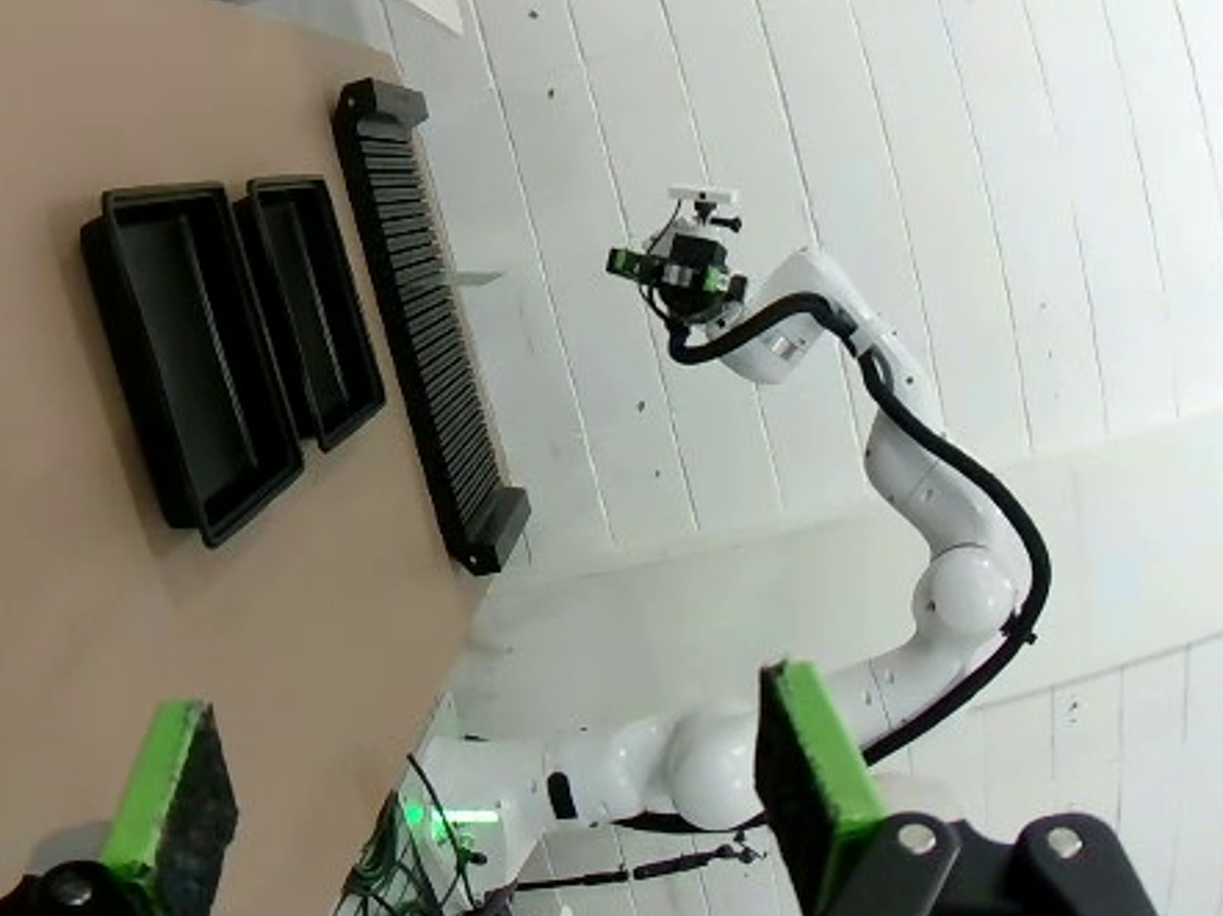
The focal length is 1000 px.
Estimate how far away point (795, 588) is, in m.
2.05
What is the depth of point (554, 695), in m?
2.17
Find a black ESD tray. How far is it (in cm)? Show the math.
Pixel: (170, 275)
Opposite edges: (144, 190), (242, 525)
Apparent span = sqrt((242 - 144)^2 + (525 - 190)^2) = 349 px
Real span ≈ 18.9 cm
Distance from the camera = focal length * real span / apparent span = 1000 * 18.9 / 349 = 54.2 cm
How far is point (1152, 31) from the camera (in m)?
1.78
